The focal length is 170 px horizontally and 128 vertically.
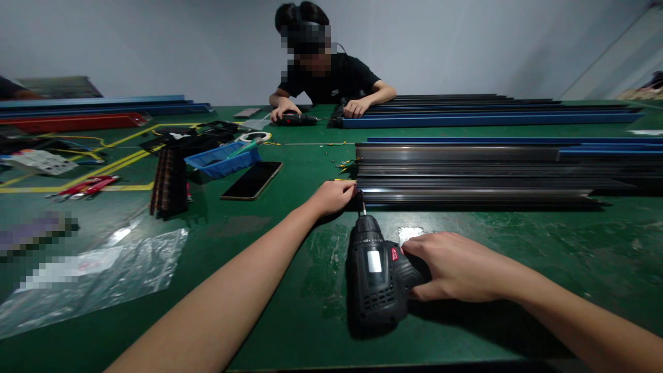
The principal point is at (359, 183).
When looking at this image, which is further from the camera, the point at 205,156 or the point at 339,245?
the point at 205,156

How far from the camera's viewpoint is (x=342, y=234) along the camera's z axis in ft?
0.961

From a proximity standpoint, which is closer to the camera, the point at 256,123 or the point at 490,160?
the point at 490,160

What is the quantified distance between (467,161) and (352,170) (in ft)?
0.956

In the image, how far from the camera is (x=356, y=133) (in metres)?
0.654

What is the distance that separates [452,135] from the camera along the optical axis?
65.6 centimetres

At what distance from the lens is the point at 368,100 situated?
2.282ft

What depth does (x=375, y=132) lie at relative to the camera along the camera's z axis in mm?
673

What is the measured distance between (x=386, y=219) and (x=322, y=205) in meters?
0.127

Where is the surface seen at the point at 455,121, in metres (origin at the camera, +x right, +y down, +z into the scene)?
(0.367, -0.317, 0.641)

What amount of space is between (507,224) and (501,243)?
0.060 m

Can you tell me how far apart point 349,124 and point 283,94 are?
54.1 cm

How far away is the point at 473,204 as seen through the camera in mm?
346

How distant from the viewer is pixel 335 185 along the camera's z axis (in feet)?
1.031

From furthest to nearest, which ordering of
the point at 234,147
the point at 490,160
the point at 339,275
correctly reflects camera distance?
the point at 234,147 > the point at 490,160 > the point at 339,275

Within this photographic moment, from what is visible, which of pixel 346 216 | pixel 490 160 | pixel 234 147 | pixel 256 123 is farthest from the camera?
pixel 256 123

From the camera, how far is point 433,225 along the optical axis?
308 mm

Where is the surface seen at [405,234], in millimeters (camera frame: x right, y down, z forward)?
(80, 120, 294)

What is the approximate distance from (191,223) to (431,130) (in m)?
0.788

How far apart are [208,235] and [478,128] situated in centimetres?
91.8

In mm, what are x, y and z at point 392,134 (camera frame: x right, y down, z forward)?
(123, -255, 651)

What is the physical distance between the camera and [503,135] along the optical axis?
2.158 ft

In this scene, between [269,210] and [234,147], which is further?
[234,147]
